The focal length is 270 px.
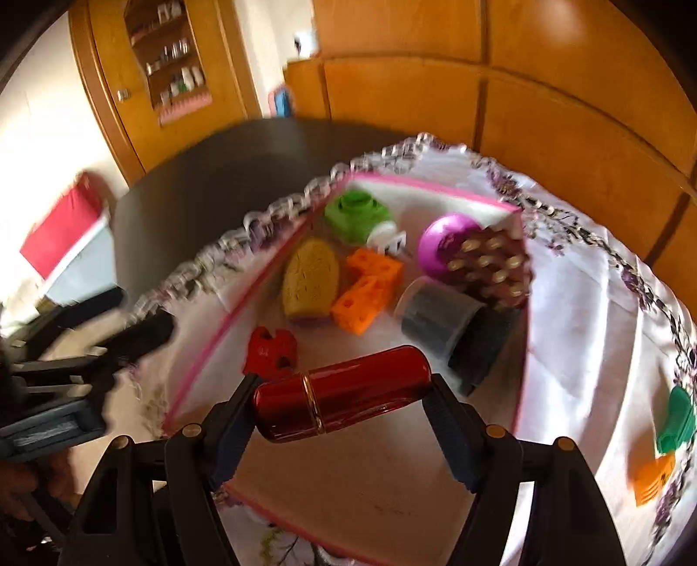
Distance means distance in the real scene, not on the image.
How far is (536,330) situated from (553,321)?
2.4cm

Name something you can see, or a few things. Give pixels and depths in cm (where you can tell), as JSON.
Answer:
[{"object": "gold band", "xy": [313, 403]}, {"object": "small red block", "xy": [272, 353], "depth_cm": 16.3}, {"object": "purple-handled brush", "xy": [475, 257], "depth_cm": 15.8}, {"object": "green clip", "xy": [678, 420]}, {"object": "black lid", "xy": [483, 344], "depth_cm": 11.6}, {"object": "shallow pink-edged tray", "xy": [209, 344], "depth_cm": 16.1}]

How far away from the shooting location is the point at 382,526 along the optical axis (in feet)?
0.352

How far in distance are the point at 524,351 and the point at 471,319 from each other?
1.73 inches

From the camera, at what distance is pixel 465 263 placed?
16.3cm

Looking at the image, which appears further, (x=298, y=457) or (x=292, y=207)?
(x=292, y=207)

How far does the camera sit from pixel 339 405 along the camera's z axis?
9.2cm

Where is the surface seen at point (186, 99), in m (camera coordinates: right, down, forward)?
(-1.030, -1.347, 1.144)

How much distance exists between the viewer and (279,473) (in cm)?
13.1

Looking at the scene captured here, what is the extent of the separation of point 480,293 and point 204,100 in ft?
6.454

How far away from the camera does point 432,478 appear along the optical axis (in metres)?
0.120

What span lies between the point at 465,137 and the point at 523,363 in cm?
42.1

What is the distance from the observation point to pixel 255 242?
26.0cm

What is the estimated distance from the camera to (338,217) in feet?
0.686

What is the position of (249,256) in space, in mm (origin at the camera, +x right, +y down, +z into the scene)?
(-91, -46, 247)

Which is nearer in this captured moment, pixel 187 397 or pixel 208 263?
pixel 187 397

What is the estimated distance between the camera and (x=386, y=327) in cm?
18.1

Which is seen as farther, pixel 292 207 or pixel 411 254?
pixel 292 207
